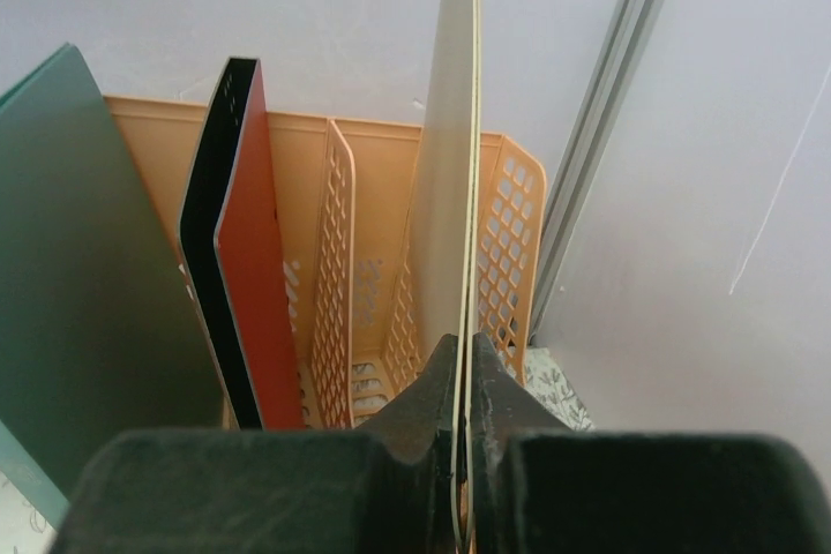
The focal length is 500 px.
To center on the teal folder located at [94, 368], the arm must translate left.
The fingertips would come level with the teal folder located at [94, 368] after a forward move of 37 mm.
